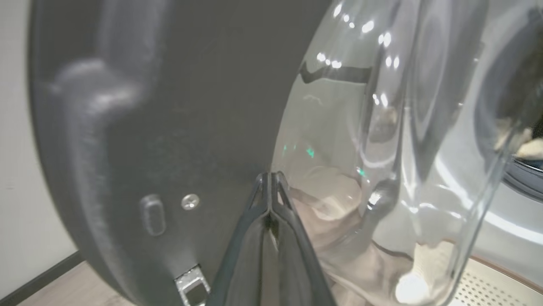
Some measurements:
i need the depth for the spot at (496,276)
Measure in inches. Leave out the unit.

14.6

Range to the spot at (499,245) in inches? Leave out the unit.

14.3

how far away is the spot at (496,276) from the spot at (499,245)
Measure in inches. Leave out the unit.

2.6

